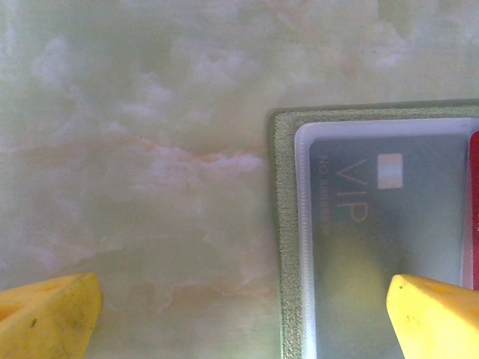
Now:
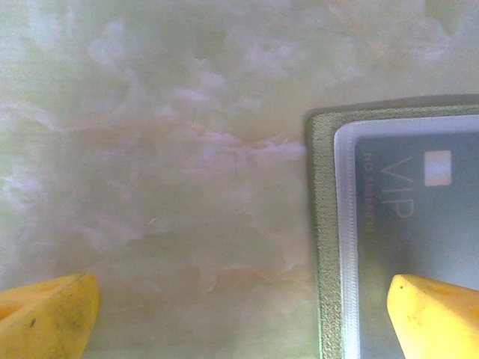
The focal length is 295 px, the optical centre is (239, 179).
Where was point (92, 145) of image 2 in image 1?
[39, 164]
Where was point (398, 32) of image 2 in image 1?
[351, 37]
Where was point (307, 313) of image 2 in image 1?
[267, 327]
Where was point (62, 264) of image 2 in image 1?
[13, 285]
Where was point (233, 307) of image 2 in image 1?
[191, 324]
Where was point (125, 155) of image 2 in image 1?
[73, 173]
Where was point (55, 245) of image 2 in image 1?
[5, 267]
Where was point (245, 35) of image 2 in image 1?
[192, 46]
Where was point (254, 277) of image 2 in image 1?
[211, 293]
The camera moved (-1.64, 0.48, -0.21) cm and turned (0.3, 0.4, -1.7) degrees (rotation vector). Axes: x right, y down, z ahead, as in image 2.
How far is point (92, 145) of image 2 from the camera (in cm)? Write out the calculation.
Same point in image 1: (39, 164)
Lens distortion: small
Without the rotation = (39, 164) rotated by (-0.3, -0.4, 1.7) degrees = (37, 159)
Shift in x = 37 − 92 = -55 px
Pixels from centre = 37 − 239 = -202 px
Depth = (focal length × move right − pixels from centre × move ahead) / shift = (295 × (-1.64) − (-202) × (-0.21)) / (-55) = (-483.8 − 42.42) / (-55) = -526.22 / (-55) = 9.6 cm
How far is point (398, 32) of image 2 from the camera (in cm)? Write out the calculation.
Same point in image 1: (351, 37)
Lens distortion: small
Without the rotation = (351, 37) rotated by (-0.3, -0.4, 1.7) degrees = (352, 43)
Shift in x = 352 − 398 = -46 px
Pixels from centre = 352 − 239 = 113 px
Depth = (focal length × move right − pixels from centre × move ahead) / shift = (295 × (-1.64) − 113 × (-0.21)) / (-46) = (-483.8 − (-23.73)) / (-46) = -460.07 / (-46) = 10.0 cm
